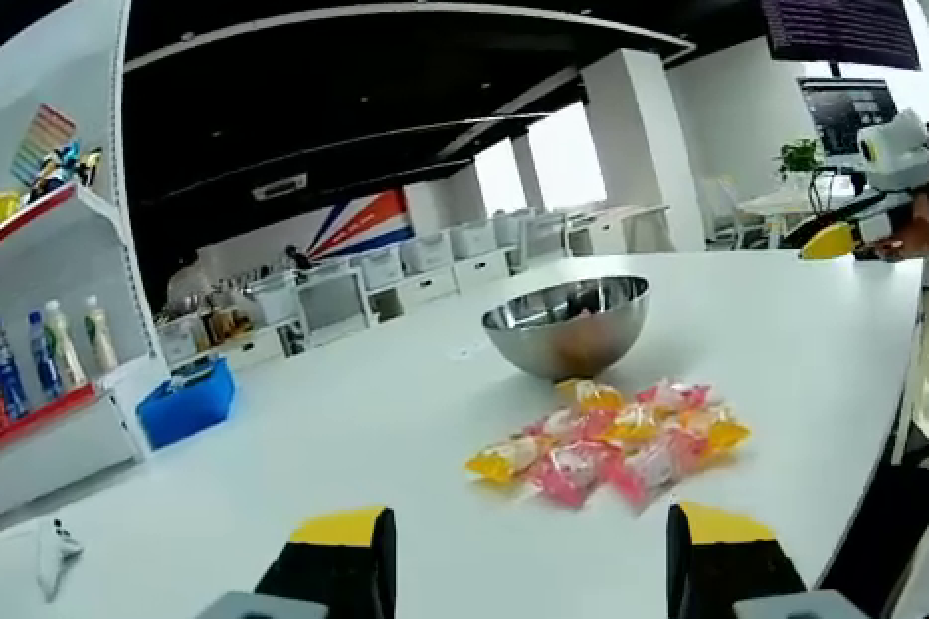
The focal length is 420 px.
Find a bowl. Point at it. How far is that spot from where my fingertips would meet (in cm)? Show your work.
Where the fingertips would meet: pixel (520, 471), depth ≈ 12.4 cm
Bowl: pixel (567, 331), depth ≈ 39.7 cm
Ahead = object depth - fingertip depth = 39.7 - 12.4 = 27.3 cm
Right of the fingertips ≈ 4.0 cm
Down from the fingertips ≈ -3.0 cm
Straight-line distance = √(ahead² + right² + down²) = √(27.3² + 4.0² + (-3.0)²) = 27.8 cm
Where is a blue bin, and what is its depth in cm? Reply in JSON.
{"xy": [197, 403], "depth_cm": 58.9}
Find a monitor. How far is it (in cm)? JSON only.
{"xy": [842, 104], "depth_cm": 76.0}
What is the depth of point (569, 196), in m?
5.549
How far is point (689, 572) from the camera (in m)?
0.071
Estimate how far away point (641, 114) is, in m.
3.993
